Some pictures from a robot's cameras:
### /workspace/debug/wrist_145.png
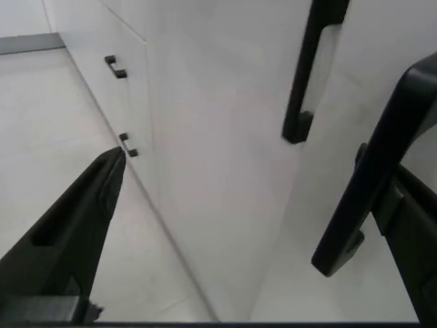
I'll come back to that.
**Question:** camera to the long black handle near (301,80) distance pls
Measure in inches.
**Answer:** 6.9 in

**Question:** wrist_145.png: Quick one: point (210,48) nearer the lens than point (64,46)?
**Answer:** Yes

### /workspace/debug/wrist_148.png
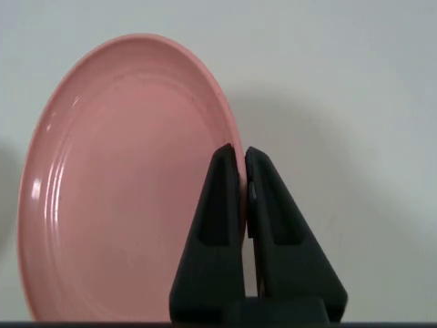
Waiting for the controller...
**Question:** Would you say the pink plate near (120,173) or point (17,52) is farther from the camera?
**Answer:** Point (17,52)

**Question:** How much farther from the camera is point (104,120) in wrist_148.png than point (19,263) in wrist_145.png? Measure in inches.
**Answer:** 4.3 in

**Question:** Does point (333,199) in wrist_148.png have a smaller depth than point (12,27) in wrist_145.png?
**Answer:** Yes

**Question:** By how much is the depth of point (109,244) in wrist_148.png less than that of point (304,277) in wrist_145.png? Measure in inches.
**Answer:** 3.6 in

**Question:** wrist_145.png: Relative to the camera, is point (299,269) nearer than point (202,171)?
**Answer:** Yes

